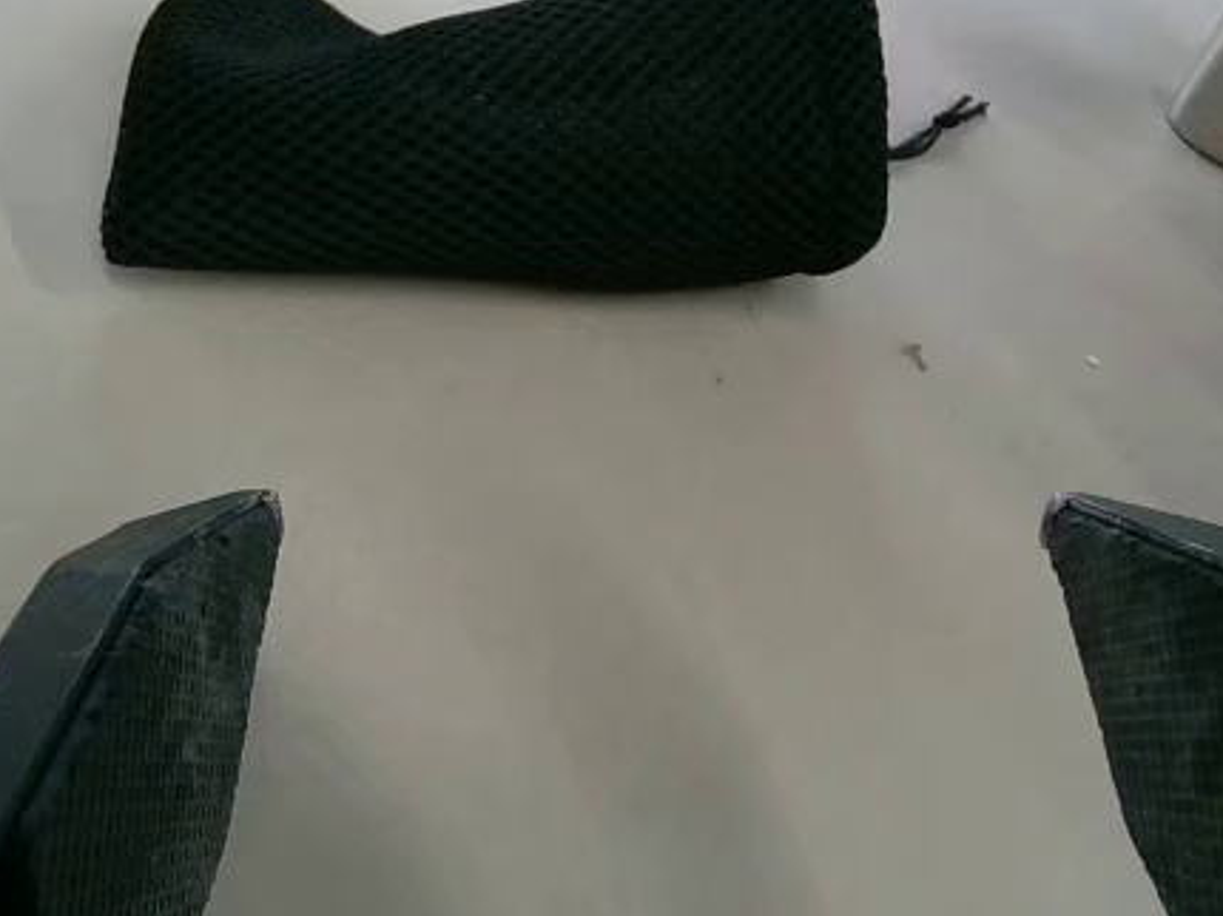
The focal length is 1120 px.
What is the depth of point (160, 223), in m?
0.190
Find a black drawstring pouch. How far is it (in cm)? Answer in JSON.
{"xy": [666, 126], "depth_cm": 20.9}
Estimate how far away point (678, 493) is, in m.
0.187
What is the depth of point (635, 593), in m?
0.170
